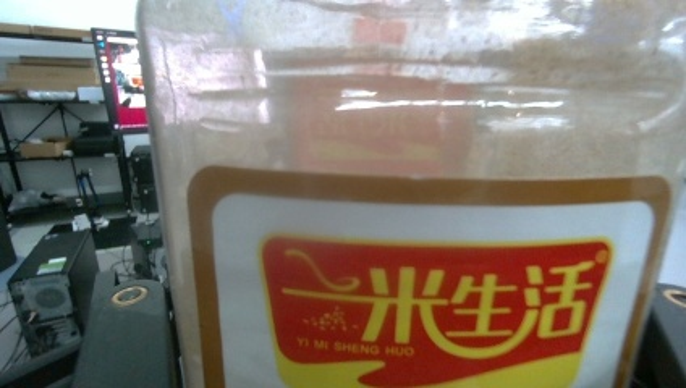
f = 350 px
* **point (41,28) range from camera:** 2.18 m.
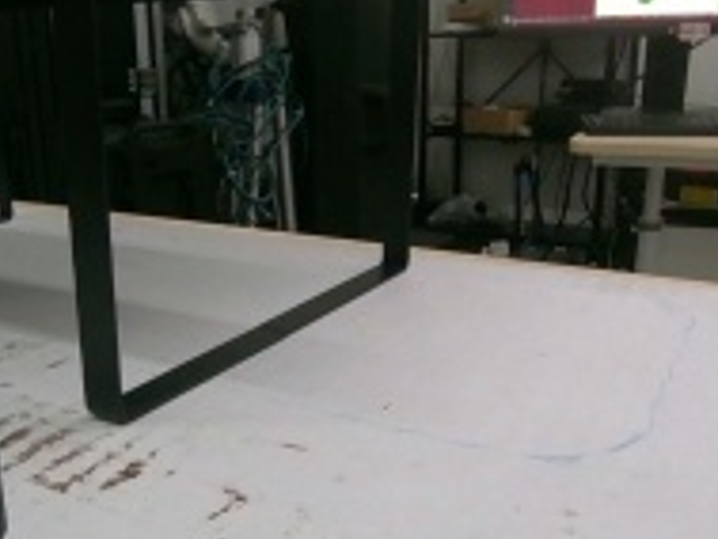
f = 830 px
* **point (264,468) range from camera:** 0.23 m.
